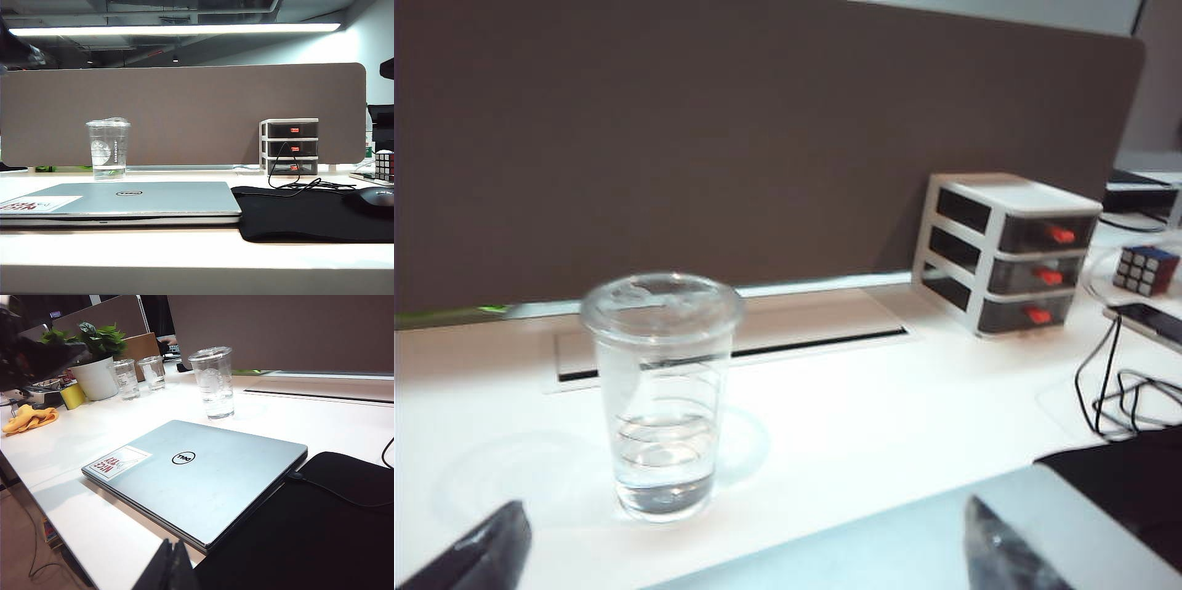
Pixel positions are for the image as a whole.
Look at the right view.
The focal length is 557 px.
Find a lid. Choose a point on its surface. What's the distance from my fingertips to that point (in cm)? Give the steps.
Where the fingertips would meet: pixel (743, 520), depth: about 9.5 cm
Lid: pixel (663, 305), depth: about 33.1 cm
Forward = object depth - fingertip depth = 33.1 - 9.5 = 23.6 cm
Right of the fingertips: about -7.1 cm
Down from the fingertips: about -3.3 cm
Total distance = sqrt(forward^2 + right^2 + down^2) = sqrt(23.6^2 + (-7.1)^2 + (-3.3)^2) = 24.9 cm
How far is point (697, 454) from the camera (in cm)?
35.0
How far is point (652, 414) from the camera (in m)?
0.323
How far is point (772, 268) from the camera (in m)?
0.680
